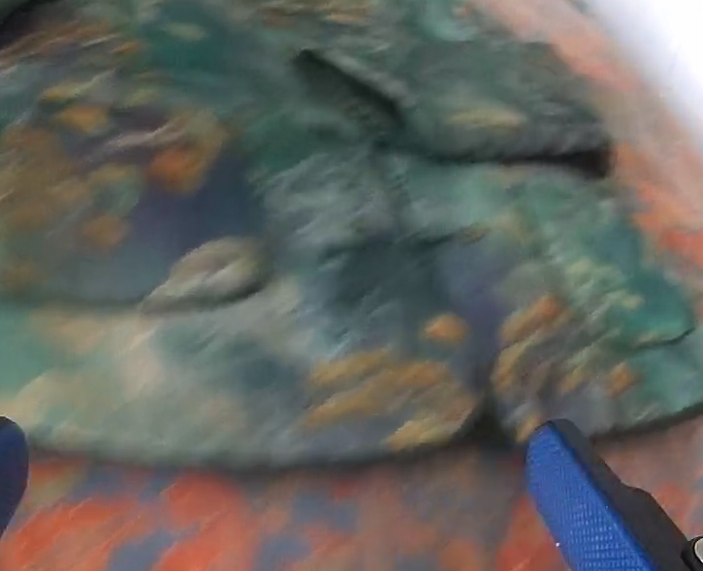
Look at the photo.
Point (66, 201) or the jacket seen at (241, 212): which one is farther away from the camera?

The jacket seen at (241, 212).

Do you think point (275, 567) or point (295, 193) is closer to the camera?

Point (275, 567).

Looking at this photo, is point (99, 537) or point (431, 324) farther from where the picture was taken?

Point (431, 324).

